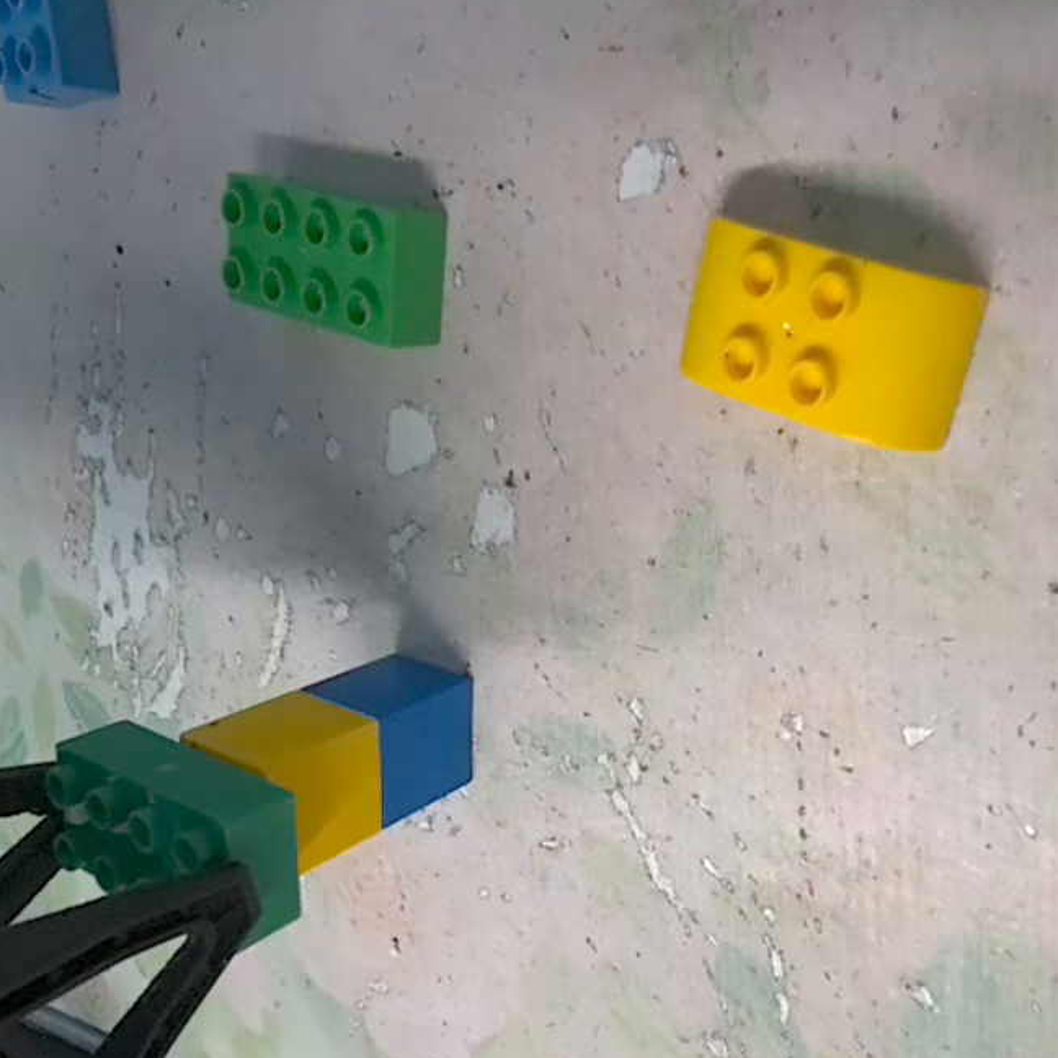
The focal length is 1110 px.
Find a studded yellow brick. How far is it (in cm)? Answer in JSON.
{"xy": [825, 337], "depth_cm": 22.1}
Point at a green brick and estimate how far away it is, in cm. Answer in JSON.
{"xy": [335, 262], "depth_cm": 28.9}
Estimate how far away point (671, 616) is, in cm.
28.2
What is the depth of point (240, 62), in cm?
32.2
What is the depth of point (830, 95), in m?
0.23
